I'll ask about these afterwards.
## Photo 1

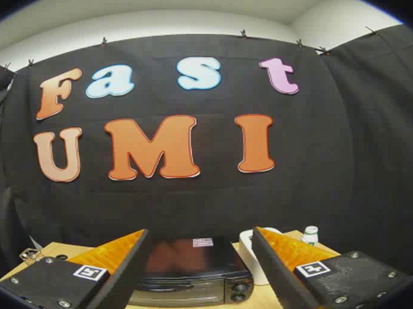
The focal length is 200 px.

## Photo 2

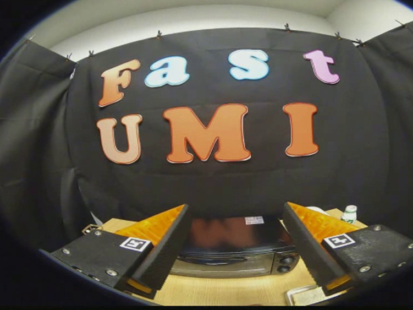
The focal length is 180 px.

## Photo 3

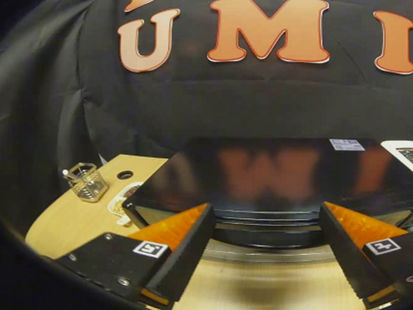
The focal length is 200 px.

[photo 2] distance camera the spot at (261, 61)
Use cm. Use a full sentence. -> The spot at (261, 61) sits 74.0 cm from the camera.
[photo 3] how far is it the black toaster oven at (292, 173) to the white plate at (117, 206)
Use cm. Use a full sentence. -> The estimated distance from the white plate at (117, 206) to the black toaster oven at (292, 173) is 49.8 cm.
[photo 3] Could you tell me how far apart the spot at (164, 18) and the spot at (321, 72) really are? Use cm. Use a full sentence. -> distance from the spot at (164, 18) to the spot at (321, 72) is roughly 63.2 cm
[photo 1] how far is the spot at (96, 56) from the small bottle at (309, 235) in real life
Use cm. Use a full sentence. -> Taking depth into account, the small bottle at (309, 235) and the spot at (96, 56) are 126.8 cm apart.
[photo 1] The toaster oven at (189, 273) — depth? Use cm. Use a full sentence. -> The toaster oven at (189, 273) appears at a camera distance of 33.3 cm.
